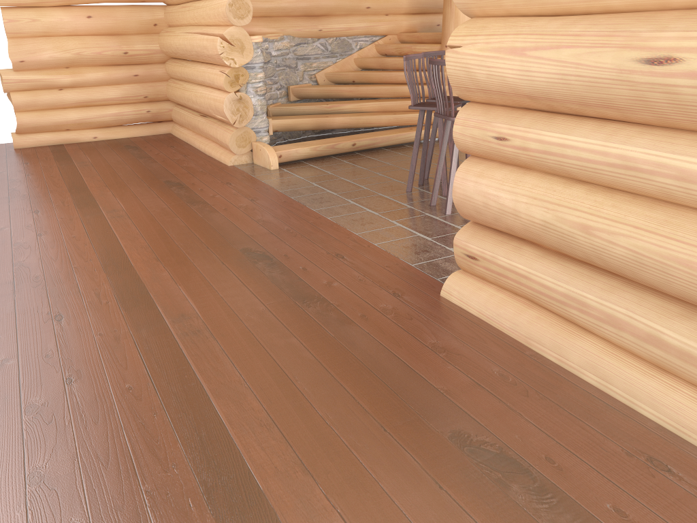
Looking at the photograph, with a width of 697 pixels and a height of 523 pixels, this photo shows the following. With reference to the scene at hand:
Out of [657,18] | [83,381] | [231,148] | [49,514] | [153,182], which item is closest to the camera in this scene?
[49,514]

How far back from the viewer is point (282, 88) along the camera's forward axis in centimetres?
881

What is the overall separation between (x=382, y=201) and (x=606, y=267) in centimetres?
326

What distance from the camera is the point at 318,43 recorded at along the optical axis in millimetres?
8983

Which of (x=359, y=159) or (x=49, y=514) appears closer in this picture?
(x=49, y=514)

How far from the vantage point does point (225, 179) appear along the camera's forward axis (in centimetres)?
689

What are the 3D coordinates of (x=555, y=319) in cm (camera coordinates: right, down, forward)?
(107, 30, 314)

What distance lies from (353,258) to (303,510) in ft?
8.15

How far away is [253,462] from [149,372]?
3.09 feet

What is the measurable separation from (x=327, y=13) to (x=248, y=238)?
5.22 m

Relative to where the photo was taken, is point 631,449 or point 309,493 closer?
point 309,493

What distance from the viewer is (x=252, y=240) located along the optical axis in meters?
4.91

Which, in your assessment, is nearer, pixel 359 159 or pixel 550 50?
pixel 550 50

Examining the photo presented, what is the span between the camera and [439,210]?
18.1 ft

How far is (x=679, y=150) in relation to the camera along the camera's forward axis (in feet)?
7.74

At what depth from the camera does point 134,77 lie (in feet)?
31.2

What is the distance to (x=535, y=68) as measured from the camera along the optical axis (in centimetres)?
285

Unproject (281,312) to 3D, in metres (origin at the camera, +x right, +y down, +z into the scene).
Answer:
(-0.41, 0.31, 3.66)

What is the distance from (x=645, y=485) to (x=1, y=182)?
7.26 meters

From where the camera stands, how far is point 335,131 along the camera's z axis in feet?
31.4

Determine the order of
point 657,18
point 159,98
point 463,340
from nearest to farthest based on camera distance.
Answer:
point 657,18
point 463,340
point 159,98

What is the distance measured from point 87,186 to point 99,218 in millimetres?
1418

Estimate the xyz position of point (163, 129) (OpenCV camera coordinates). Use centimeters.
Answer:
(-306, -218, 999)
